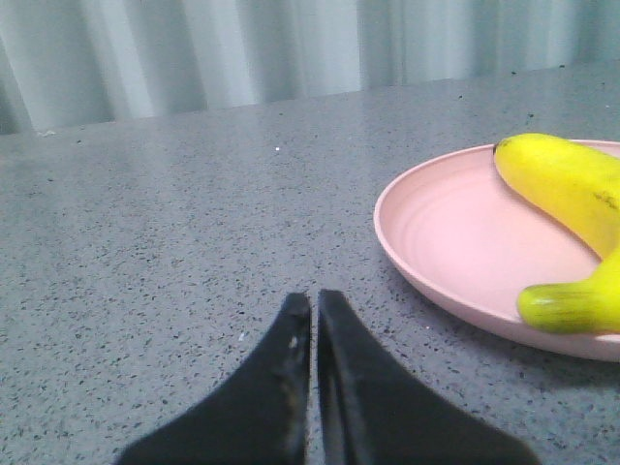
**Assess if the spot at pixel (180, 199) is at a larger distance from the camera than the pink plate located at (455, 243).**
yes

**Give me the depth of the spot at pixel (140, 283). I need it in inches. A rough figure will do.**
Somewhere near 11 in.

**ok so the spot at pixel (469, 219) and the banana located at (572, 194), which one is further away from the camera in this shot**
That's the spot at pixel (469, 219).

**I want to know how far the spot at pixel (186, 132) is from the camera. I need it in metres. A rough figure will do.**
It's about 0.57 m away.

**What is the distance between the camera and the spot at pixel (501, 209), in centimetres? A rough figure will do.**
It's roughly 31 cm from the lens.

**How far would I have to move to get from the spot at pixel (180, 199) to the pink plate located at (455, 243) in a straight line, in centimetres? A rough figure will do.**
Just about 22 cm.

